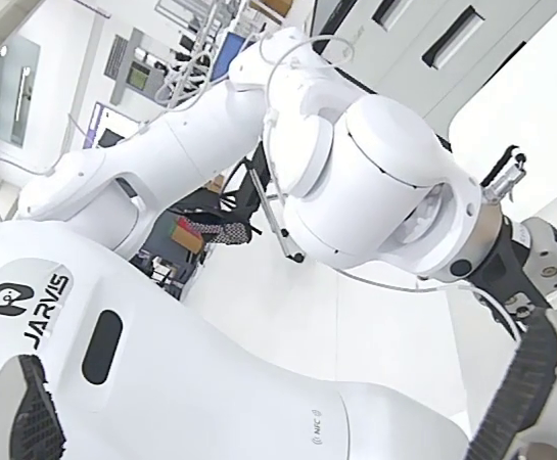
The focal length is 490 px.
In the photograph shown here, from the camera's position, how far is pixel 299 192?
33.3 centimetres

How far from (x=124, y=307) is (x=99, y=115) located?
5.705m

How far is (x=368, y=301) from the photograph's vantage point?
221.1cm

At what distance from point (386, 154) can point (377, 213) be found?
0.125ft

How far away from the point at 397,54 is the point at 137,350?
31.61 inches

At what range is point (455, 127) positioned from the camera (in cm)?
81.6

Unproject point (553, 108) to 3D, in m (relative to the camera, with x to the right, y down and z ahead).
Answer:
(0.335, -0.150, 0.626)

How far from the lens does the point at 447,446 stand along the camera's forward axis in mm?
512

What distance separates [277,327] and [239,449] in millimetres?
2644

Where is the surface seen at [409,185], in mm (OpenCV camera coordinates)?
(76, -26, 305)

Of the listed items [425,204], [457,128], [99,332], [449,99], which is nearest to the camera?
[425,204]

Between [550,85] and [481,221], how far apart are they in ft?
1.407

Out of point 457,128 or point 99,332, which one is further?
point 457,128

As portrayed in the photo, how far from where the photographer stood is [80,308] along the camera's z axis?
38.7cm

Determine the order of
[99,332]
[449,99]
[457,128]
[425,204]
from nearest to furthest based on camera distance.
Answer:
[425,204], [99,332], [457,128], [449,99]

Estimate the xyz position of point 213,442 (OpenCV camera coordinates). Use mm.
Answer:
(-64, 187, 410)

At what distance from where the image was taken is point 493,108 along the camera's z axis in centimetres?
74.7

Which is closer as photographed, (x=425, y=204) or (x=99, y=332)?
(x=425, y=204)

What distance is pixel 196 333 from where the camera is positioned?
0.465 metres

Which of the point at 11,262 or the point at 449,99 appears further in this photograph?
the point at 449,99

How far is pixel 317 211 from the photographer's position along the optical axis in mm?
334

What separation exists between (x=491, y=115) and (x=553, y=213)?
0.249 m

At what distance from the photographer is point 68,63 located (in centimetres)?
592.7
